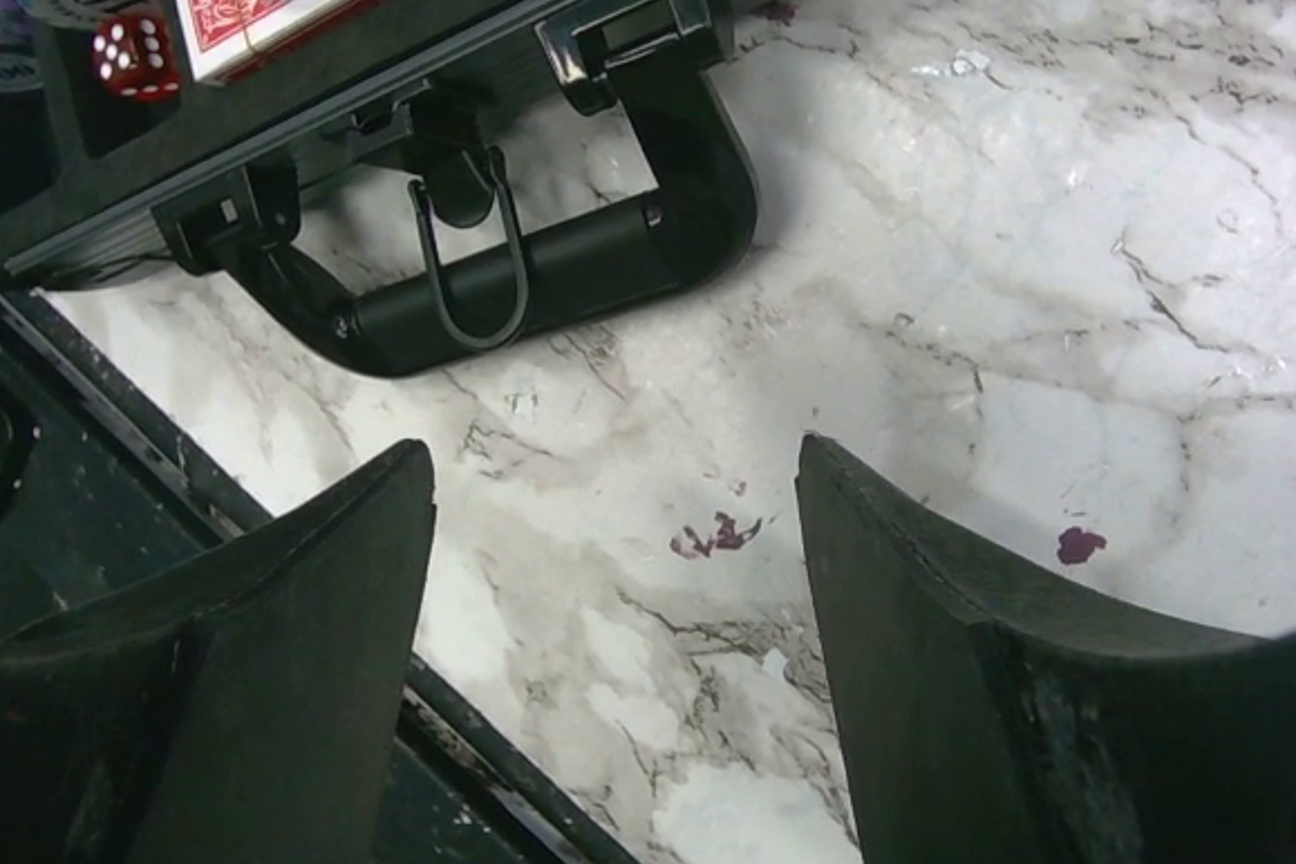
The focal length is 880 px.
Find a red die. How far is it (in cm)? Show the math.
Location: (135, 54)
Edge pixels: (123, 18), (143, 101)
Size in pixels = sqrt((143 - 123)^2 + (101 - 18)^2) = 85 px
Real size: about 2.1 cm
Distance from the camera = focal length * real size / size in pixels = 880 * 2.1 / 85 = 21.7 cm
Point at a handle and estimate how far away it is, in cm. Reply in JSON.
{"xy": [578, 251], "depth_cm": 20.5}
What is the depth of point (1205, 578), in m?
0.18
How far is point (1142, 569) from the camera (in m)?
0.18
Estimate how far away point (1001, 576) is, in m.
0.09
